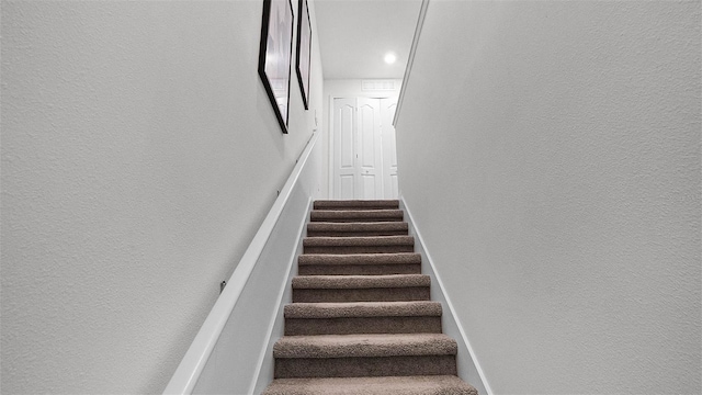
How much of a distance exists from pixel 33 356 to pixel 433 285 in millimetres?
1875

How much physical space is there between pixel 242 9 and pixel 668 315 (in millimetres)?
1502

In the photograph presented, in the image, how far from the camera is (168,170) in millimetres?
745

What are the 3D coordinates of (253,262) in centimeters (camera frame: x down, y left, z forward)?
(22, 32, 115)

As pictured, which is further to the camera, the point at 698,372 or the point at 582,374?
the point at 582,374

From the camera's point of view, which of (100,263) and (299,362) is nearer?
(100,263)

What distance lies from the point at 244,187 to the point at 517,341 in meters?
1.06

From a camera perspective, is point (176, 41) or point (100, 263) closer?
point (100, 263)

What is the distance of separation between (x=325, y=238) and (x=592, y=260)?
2.06 meters

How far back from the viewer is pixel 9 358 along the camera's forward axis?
0.38 meters

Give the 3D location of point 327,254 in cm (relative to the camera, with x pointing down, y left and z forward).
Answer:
(43, 18, 263)

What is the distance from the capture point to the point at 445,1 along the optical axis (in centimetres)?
185

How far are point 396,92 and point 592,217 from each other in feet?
18.0

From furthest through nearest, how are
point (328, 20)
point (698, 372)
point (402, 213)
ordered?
point (328, 20) > point (402, 213) > point (698, 372)

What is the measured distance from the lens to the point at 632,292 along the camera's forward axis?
0.63 meters

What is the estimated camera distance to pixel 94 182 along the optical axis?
522 millimetres

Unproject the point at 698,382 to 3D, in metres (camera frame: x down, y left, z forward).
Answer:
(0.27, -0.51, 0.51)

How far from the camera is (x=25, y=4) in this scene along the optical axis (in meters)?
0.41

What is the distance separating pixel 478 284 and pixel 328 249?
1440 mm

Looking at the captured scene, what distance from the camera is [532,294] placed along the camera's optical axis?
3.22 feet

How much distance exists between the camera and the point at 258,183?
152cm

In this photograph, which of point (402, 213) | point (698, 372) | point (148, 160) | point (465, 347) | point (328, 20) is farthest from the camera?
point (328, 20)

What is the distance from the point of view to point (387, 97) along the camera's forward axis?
5.93 meters
